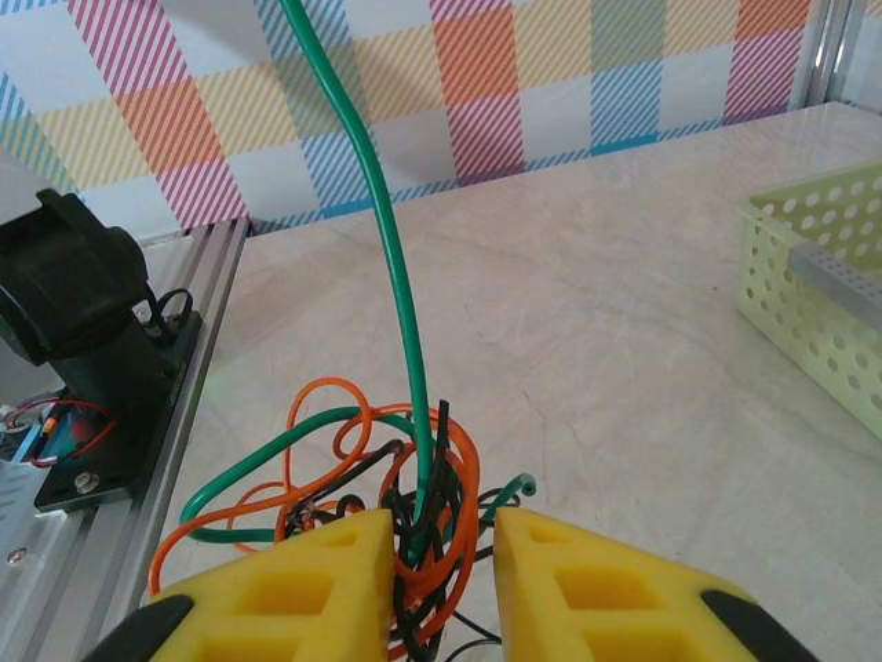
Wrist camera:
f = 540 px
### Is the yellow-green basket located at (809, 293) leftwards compared to the claw? (yes/no)
no

### How far forward is the yellow-green basket, measured from the fingertips along where the gripper points? Answer in millimeters. Leave out the unit.
201

